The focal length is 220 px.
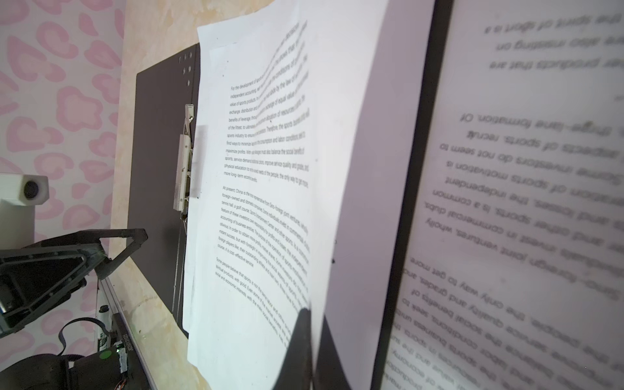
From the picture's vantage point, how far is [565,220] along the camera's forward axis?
0.244 feet

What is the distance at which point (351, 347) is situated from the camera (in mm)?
121

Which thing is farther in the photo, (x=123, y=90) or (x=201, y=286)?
(x=123, y=90)

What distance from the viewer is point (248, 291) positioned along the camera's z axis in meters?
0.17

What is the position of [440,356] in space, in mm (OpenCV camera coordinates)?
(57, 66, 96)

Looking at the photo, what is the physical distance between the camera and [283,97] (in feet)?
0.48

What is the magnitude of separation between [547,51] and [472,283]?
0.09m

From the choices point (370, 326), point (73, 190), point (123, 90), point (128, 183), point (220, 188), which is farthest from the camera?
point (73, 190)

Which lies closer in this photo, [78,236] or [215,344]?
[215,344]

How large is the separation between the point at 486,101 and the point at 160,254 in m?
0.37

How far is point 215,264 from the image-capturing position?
207mm

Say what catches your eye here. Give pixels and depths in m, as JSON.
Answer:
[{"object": "files", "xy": [263, 202], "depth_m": 0.164}]

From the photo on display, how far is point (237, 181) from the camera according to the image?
7.39 inches

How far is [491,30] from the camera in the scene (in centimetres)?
8.7

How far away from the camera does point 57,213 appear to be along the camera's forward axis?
1.669 ft

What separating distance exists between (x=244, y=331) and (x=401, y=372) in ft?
0.41

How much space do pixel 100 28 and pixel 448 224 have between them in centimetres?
76.2

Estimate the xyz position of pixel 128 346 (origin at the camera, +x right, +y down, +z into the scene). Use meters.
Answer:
(-0.315, 0.244, 0.377)
